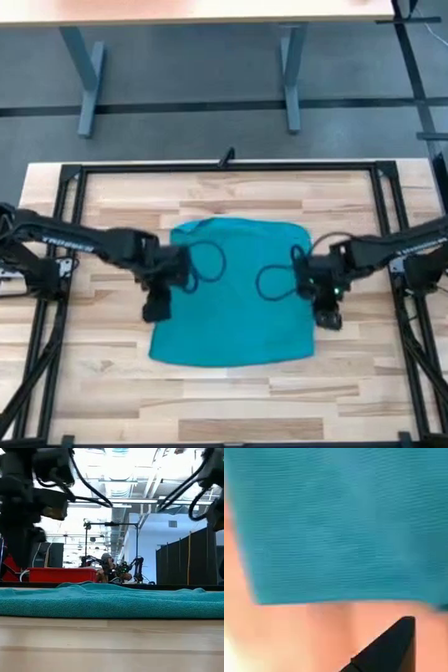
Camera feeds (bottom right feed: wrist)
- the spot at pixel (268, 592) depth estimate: 18.9 cm
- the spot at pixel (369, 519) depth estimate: 15.1 cm
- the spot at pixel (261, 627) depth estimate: 20.3 cm
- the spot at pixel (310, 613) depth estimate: 18.3 cm
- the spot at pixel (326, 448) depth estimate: 15.9 cm
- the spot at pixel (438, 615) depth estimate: 14.4 cm
